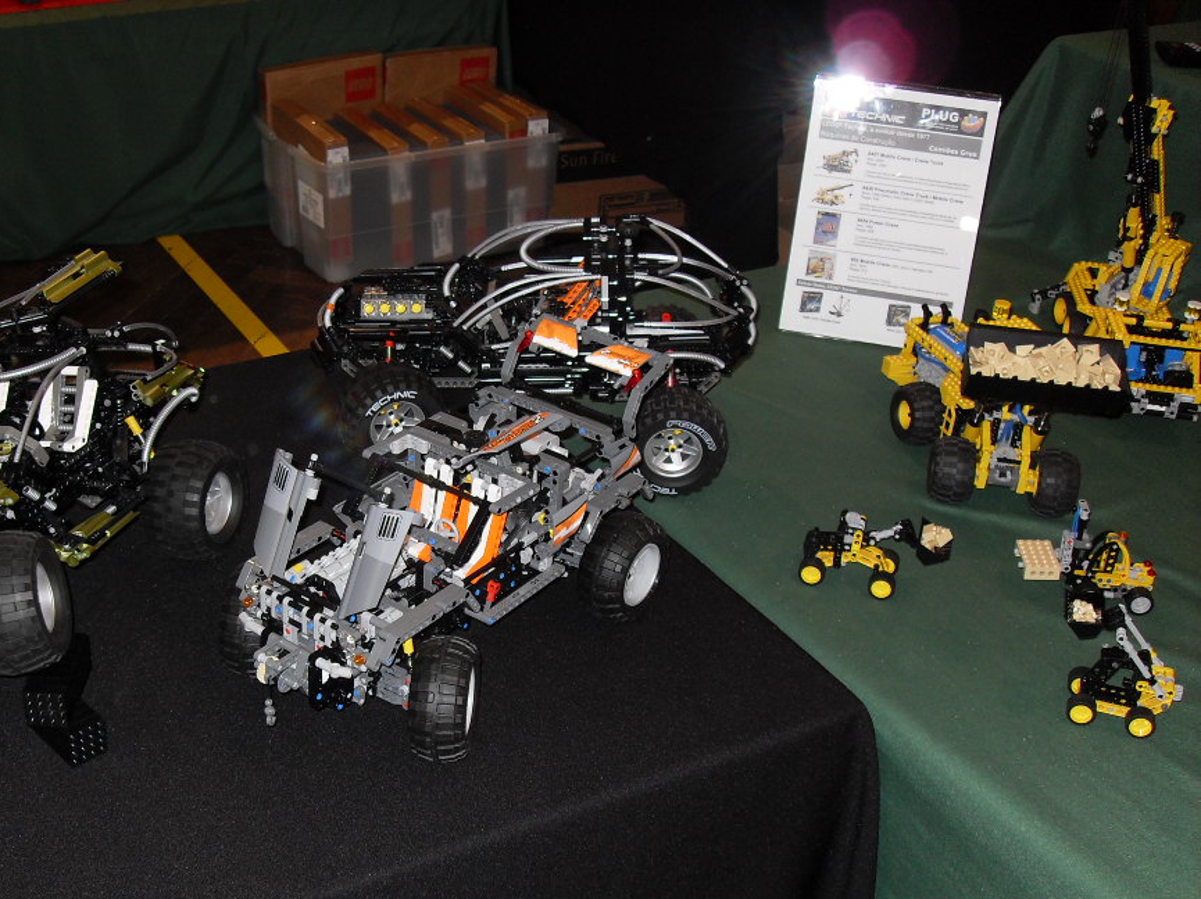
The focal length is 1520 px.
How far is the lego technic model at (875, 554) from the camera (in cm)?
135.4
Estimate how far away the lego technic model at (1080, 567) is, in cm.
133.3
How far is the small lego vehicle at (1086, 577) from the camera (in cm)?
133.3
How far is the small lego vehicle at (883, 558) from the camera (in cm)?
135.4
